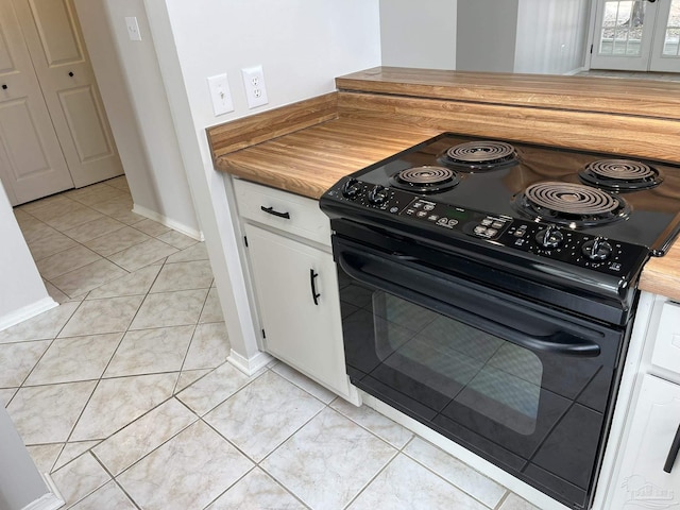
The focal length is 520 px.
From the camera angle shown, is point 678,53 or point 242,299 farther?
point 678,53

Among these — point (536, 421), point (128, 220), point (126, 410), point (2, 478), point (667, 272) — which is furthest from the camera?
point (128, 220)

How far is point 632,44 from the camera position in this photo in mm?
6453

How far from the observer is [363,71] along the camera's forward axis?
212 cm

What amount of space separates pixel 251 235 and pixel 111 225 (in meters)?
2.22

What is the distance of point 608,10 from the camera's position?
6.64m

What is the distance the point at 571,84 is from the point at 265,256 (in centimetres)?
113

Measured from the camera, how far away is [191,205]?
3.23m

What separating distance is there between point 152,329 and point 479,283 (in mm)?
1788

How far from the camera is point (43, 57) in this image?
3.95 m

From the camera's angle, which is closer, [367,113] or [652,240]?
[652,240]

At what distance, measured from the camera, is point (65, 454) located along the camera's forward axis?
70.9 inches

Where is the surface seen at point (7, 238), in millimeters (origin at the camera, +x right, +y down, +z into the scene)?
(-1615, -80, 2529)

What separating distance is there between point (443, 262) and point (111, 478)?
1.31 m

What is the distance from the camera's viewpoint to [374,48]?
2.17m

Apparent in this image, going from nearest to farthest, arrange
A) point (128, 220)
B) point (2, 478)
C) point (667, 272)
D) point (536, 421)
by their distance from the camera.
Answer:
point (667, 272), point (536, 421), point (2, 478), point (128, 220)

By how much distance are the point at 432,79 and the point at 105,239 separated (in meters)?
2.49

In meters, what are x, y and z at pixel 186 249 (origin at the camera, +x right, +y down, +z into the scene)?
(-0.94, -0.04, 3.19)

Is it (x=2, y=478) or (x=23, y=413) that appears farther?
(x=23, y=413)

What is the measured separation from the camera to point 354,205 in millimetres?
1310

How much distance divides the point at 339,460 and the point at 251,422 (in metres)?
0.37

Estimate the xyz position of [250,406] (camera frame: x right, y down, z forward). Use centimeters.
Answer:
(-33, 56, 193)

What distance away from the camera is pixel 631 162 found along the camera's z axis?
1.35 m
